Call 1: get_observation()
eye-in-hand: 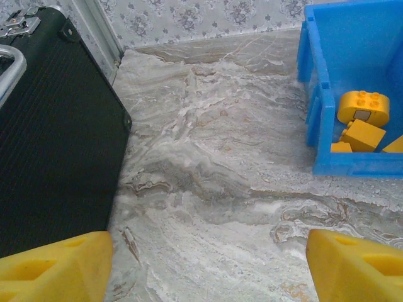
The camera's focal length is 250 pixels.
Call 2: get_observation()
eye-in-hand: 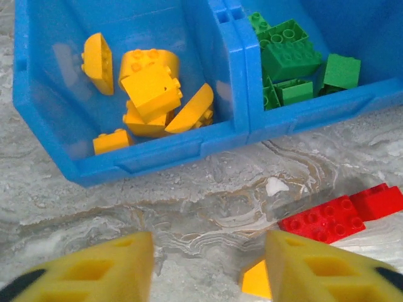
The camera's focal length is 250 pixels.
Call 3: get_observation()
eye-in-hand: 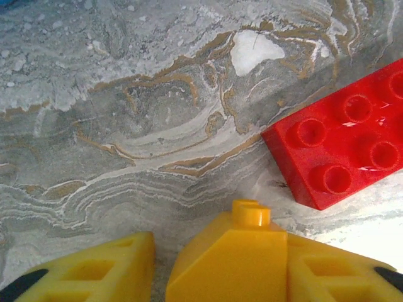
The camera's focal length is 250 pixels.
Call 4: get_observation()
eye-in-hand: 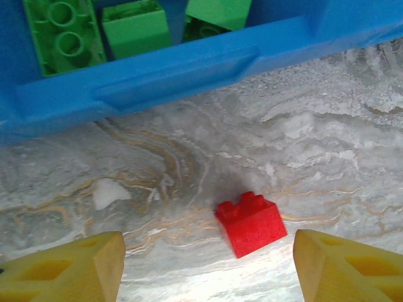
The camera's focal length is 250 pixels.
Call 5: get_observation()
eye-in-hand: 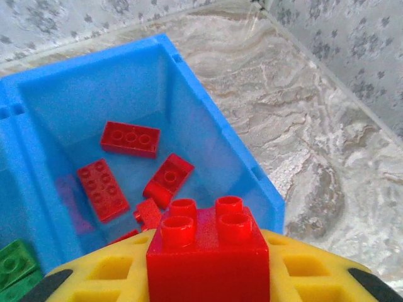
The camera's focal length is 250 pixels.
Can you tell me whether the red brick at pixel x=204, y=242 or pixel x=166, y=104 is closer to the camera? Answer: The red brick at pixel x=204, y=242.
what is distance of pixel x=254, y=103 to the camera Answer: 14.8 inches.
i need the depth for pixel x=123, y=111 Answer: 11.7 inches.
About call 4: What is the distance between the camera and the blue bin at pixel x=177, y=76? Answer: 4.2 inches.
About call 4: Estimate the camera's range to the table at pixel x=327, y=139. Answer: 6.9 inches.
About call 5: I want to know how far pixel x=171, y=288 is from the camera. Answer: 2.4 inches.
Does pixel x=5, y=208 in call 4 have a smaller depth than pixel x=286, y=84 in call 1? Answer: Yes.
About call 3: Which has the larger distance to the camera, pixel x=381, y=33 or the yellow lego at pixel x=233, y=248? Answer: Pixel x=381, y=33.
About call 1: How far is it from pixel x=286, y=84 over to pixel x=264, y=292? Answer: 13.0 inches.
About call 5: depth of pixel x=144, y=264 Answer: 2.6 inches.
